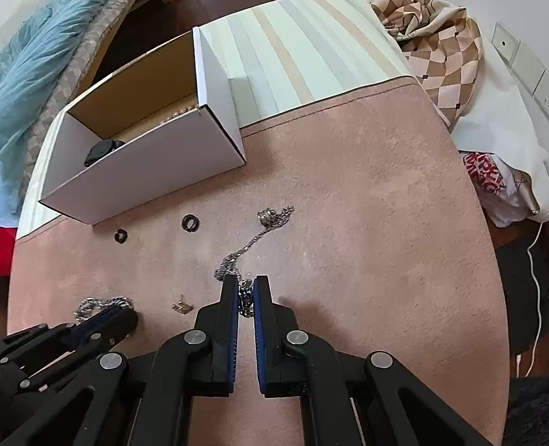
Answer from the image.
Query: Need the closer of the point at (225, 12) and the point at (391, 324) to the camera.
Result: the point at (391, 324)
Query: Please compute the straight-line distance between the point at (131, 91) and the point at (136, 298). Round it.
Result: 8in
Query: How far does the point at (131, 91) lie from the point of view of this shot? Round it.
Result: 9in
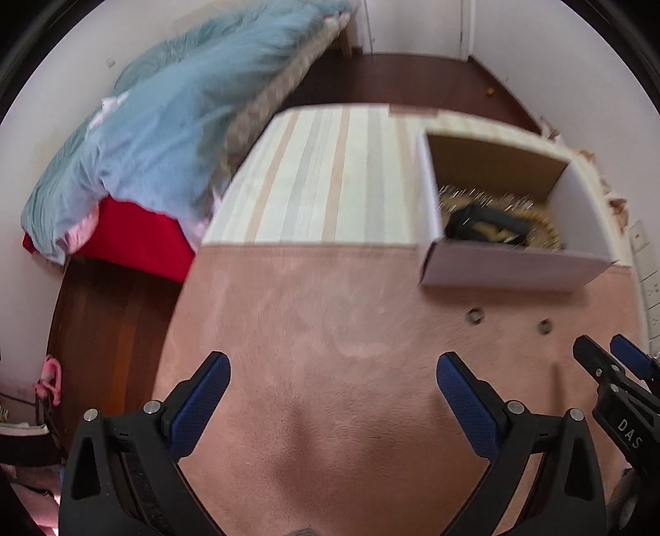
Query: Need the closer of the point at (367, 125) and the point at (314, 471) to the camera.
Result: the point at (314, 471)
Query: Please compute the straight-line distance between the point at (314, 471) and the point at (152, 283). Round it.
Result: 37in
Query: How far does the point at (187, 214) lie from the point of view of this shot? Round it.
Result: 12in
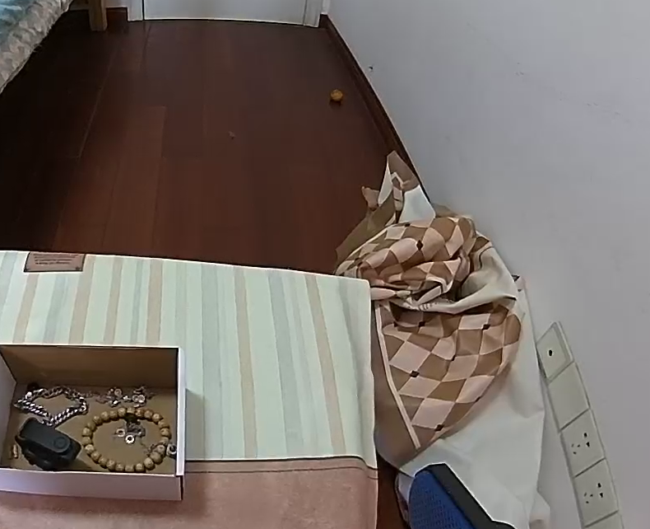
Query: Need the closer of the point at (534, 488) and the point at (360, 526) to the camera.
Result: the point at (360, 526)
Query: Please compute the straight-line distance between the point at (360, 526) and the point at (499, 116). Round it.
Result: 35in
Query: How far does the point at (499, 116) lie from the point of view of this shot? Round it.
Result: 41in
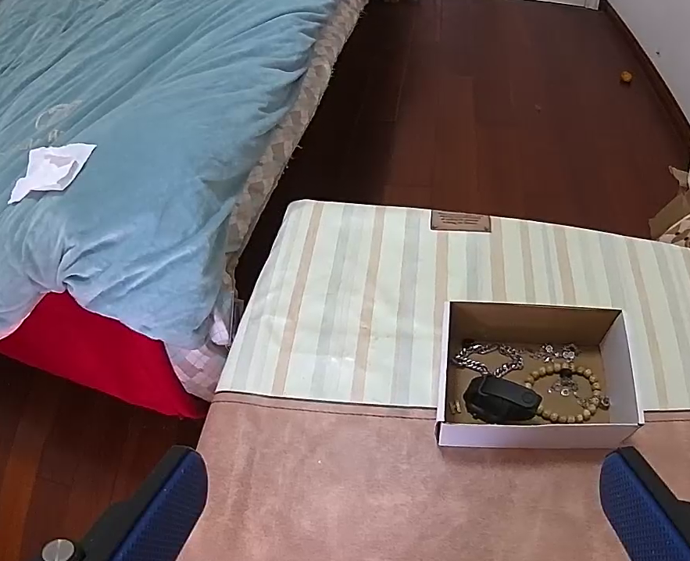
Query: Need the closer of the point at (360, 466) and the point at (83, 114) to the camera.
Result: the point at (360, 466)
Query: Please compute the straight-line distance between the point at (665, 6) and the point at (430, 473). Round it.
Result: 72in
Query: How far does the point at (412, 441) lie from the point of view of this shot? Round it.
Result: 17in
